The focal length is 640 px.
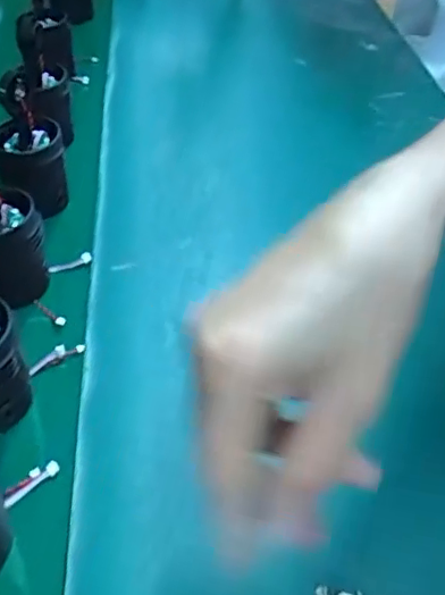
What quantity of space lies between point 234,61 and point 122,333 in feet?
1.325

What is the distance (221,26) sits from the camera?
751 millimetres

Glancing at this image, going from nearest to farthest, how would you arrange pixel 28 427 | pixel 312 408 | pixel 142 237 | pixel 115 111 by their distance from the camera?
pixel 312 408 < pixel 28 427 < pixel 142 237 < pixel 115 111

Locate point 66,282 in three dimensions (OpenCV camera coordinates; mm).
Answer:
(-114, -11, 453)

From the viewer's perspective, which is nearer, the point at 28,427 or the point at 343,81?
the point at 28,427

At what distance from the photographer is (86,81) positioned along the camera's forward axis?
67.1 cm

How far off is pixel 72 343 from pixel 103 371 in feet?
0.121

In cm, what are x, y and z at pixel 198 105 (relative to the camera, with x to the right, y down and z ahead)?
(-2.5, -19.2, 62.8)

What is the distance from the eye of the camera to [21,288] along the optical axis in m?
0.435

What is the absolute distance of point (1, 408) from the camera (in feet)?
1.165

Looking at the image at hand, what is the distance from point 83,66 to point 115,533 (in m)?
0.538

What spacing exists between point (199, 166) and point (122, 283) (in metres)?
0.152

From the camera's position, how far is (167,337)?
429 millimetres

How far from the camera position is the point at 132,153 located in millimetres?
545

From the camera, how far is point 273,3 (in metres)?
0.813

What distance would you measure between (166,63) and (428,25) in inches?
15.12

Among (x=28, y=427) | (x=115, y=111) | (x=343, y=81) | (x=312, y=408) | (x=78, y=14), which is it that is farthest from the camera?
(x=78, y=14)

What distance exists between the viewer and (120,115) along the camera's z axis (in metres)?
0.589

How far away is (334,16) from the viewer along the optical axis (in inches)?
31.54

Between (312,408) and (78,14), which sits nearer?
(312,408)

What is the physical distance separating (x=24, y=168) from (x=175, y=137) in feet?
0.510

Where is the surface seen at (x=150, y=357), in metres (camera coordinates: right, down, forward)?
(-0.048, 0.038, 0.415)

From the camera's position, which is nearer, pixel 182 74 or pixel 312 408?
pixel 312 408
